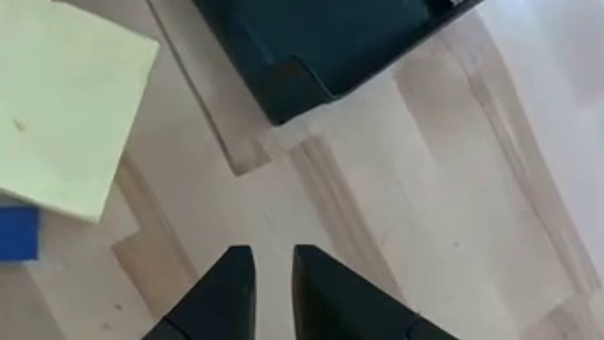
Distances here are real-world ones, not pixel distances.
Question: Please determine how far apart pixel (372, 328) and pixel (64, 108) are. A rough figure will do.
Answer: 0.17 m.

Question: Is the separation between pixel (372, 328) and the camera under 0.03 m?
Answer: No.

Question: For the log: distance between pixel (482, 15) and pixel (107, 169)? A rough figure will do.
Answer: 0.19 m.

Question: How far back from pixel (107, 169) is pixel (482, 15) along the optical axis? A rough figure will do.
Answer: 0.08 m.

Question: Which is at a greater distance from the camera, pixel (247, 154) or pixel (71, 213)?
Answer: Pixel (247, 154).

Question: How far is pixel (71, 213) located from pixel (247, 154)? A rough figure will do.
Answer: 0.07 m.

